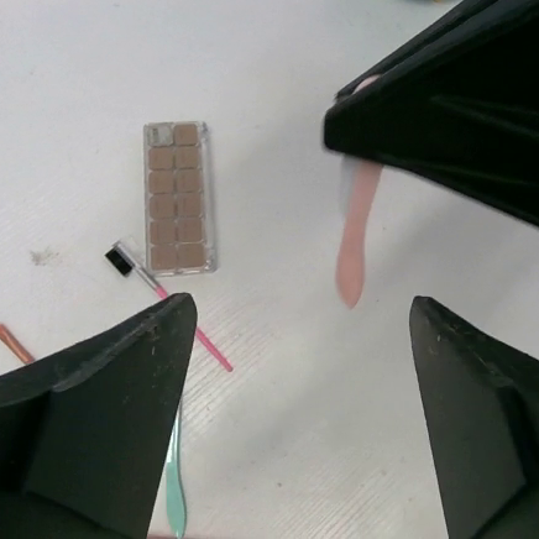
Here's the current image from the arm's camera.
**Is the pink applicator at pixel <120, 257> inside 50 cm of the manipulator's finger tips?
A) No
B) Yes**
B)

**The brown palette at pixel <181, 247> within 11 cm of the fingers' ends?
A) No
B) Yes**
A)

